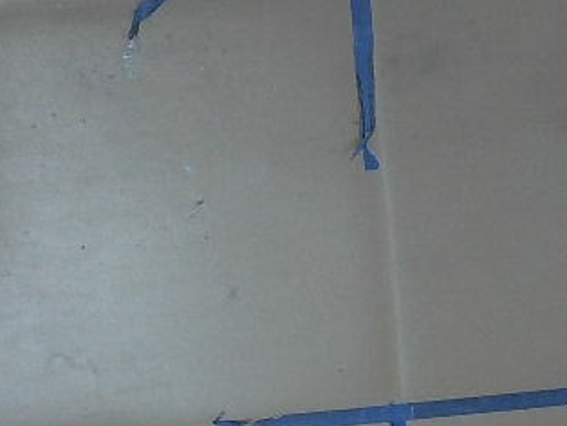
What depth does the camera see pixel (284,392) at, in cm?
47.1
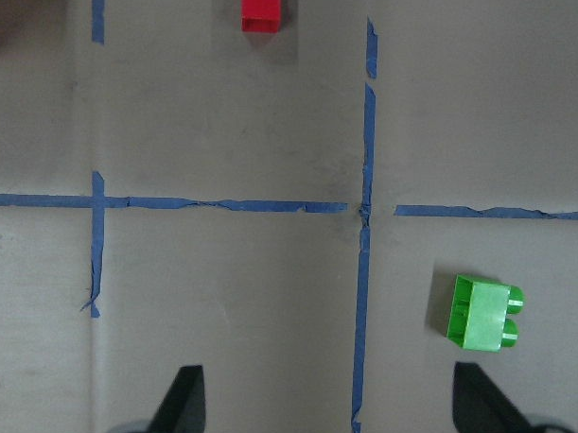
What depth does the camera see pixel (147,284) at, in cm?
39.5
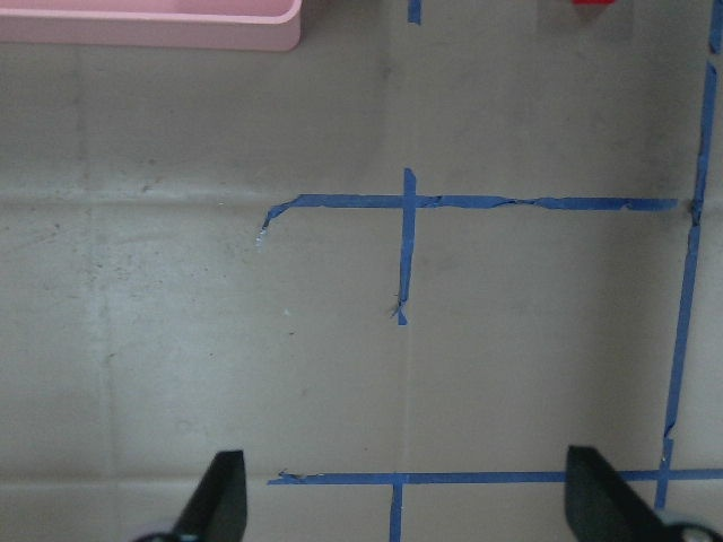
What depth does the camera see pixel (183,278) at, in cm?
42.6
